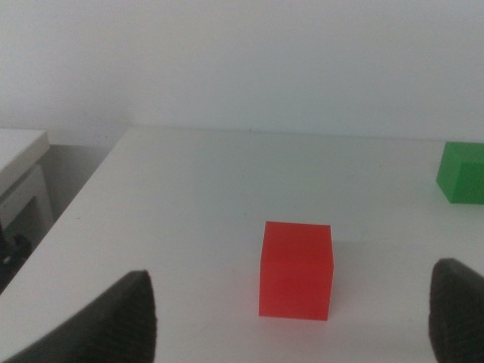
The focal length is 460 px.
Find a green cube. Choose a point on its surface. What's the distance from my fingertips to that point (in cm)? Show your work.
Where the fingertips would meet: at (297, 300), depth ~ 11.9 cm
Green cube: at (472, 172), depth ~ 48.2 cm
Forward = object depth - fingertip depth = 48.2 - 11.9 = 36.3 cm
Right of the fingertips ~ 19.6 cm
Down from the fingertips ~ -4.0 cm
Straight-line distance = sqrt(forward**2 + right**2 + down**2) = sqrt(36.3**2 + 19.6**2 + (-4.0)**2) = 41.4 cm
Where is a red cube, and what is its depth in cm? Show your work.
Position in the image: (297, 271)
Edge pixels: (293, 318), (299, 224)
Apparent size = sqrt((299 - 293)**2 + (318 - 224)**2) = 94 px
Actual size ~ 7.0 cm
Distance = focal length * actual size / apparent size = 460 * 7.0 / 94 = 34.3 cm
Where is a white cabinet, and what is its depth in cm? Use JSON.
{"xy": [5, 172], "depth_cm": 51.1}
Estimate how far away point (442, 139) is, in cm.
65.6
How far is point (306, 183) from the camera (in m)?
0.53
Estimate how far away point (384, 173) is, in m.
0.56
